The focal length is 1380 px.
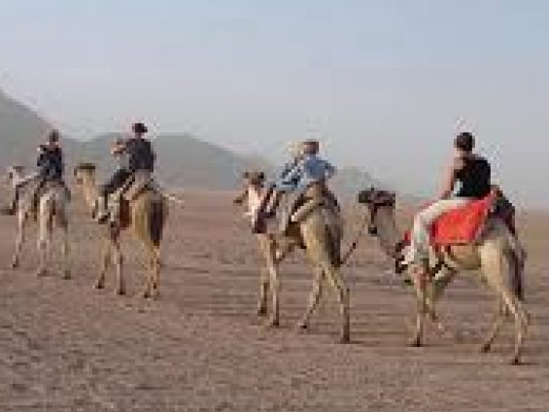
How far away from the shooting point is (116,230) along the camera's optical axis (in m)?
21.2

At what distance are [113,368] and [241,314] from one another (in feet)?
20.2

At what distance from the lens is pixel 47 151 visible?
23079mm

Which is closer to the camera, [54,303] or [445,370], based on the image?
[445,370]

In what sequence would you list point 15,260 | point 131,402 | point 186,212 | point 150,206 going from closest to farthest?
point 131,402 < point 150,206 < point 15,260 < point 186,212

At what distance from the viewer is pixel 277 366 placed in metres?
13.7

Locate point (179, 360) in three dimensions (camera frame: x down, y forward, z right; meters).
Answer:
(1.53, 13.66, -0.95)

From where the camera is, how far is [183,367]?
43.1 ft

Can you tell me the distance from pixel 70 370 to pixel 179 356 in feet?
5.68

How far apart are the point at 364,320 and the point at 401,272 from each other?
6.40 feet

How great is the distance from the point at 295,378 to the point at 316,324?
5.14 m

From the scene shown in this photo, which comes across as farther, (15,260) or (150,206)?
(15,260)

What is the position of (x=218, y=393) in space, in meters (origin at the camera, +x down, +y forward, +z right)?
(1.61, 11.81, -0.48)

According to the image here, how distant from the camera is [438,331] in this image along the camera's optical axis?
58.4ft

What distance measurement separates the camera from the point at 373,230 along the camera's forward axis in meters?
17.3

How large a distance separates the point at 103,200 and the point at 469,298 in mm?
6530

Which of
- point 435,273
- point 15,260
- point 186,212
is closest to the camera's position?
point 435,273

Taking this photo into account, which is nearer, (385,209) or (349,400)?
(349,400)

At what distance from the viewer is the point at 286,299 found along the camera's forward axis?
835 inches

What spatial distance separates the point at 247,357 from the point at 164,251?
18.3 meters

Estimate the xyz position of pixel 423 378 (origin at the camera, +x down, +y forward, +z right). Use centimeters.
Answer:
(169, 1352, 146)

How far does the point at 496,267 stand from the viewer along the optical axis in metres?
14.9

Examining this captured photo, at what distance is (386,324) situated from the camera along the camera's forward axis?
18607mm
